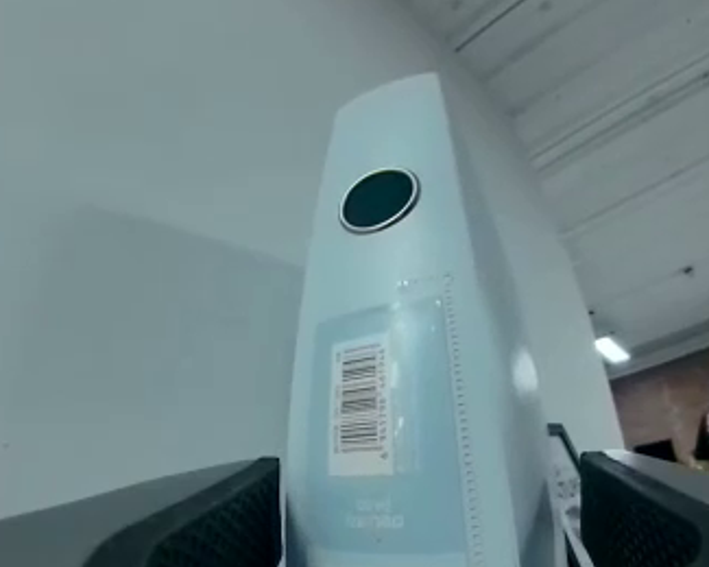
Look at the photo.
Question: Of the spot at (557, 79) and the spot at (241, 258), which one is farther from the camera?
[A] the spot at (241, 258)
[B] the spot at (557, 79)
Answer: [B] the spot at (557, 79)

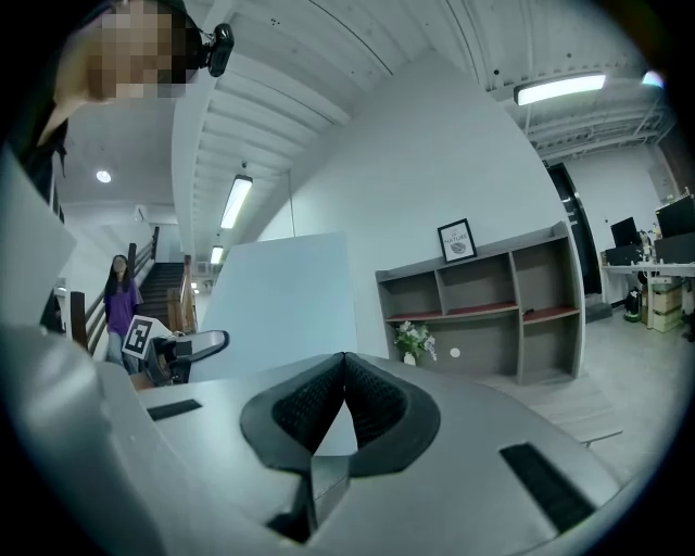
Question: Of the spot at (437, 178) and the spot at (327, 142), which one is farther from the camera?
[A] the spot at (327, 142)
[B] the spot at (437, 178)
Answer: [A] the spot at (327, 142)

